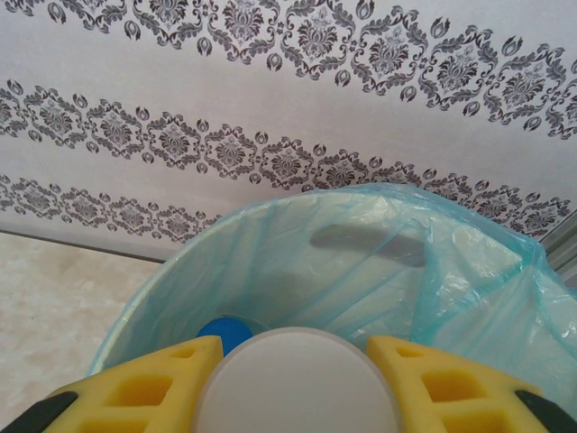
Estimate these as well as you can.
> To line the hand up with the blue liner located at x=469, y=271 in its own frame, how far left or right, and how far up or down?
12.0 centimeters right, then 6.0 centimeters down.
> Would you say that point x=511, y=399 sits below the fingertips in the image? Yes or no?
Yes.
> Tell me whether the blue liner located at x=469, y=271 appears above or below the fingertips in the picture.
Above.
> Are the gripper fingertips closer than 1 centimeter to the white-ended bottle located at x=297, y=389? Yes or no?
No.
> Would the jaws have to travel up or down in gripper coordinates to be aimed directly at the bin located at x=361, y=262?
Down.
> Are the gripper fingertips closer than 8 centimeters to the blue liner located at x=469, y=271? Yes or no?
No.
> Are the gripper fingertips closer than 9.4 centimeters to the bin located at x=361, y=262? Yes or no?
No.
